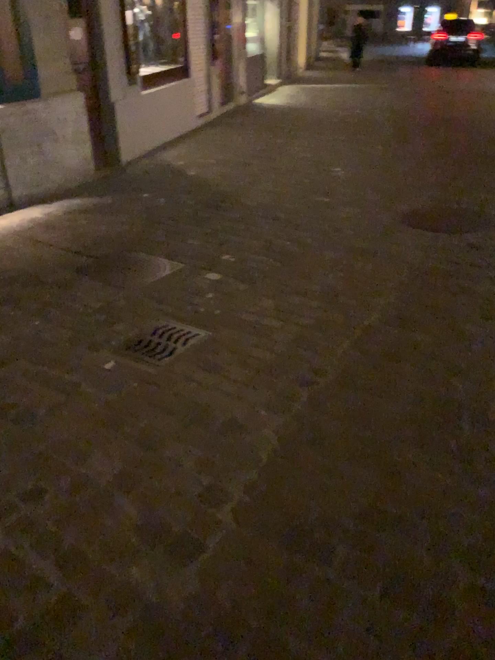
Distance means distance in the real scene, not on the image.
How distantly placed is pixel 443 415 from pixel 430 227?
7.97ft

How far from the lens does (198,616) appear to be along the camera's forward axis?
140 centimetres

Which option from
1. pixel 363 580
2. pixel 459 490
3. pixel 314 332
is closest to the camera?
pixel 363 580

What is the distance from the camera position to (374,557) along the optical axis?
1.55 meters

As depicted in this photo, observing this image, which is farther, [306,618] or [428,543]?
[428,543]

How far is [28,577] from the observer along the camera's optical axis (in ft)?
4.90

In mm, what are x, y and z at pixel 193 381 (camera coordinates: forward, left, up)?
(2365, 227, -252)

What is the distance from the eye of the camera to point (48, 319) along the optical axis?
9.46 ft

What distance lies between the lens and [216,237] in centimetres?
403

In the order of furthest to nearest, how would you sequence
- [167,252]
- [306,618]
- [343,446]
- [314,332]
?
[167,252] > [314,332] > [343,446] > [306,618]

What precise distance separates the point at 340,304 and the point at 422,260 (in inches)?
35.4

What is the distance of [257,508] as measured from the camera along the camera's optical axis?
1.72 m

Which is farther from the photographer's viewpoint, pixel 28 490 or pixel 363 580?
pixel 28 490

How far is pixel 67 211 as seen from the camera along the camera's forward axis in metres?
4.49

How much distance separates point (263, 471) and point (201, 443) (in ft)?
0.87

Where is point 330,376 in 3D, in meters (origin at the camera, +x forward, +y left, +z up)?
(2.38, -0.36, -0.23)

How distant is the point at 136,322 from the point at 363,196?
291cm

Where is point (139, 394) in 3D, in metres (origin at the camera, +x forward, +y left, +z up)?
(2.28, 0.44, -0.30)

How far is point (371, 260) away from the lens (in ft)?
11.8

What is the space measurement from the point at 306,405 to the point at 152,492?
725 mm

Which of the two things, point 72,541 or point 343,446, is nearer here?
point 72,541

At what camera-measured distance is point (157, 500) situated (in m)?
1.74

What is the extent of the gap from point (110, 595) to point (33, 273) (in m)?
2.42
